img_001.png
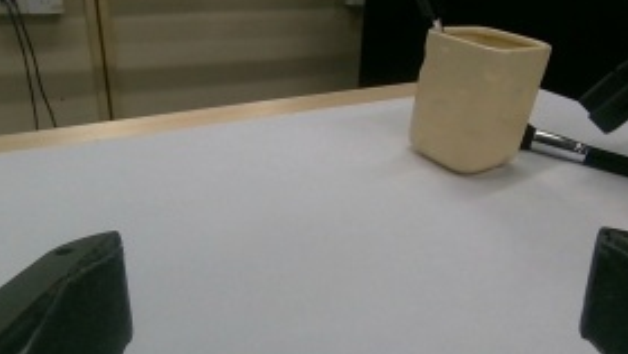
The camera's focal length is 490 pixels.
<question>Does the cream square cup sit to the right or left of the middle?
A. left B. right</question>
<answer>B</answer>
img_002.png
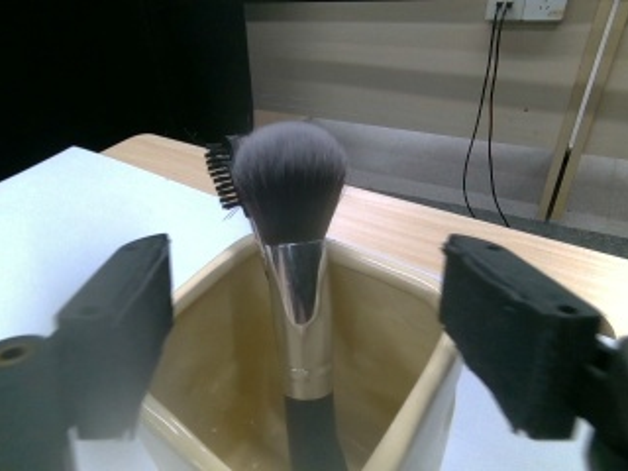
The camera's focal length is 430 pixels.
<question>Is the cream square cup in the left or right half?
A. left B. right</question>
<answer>A</answer>
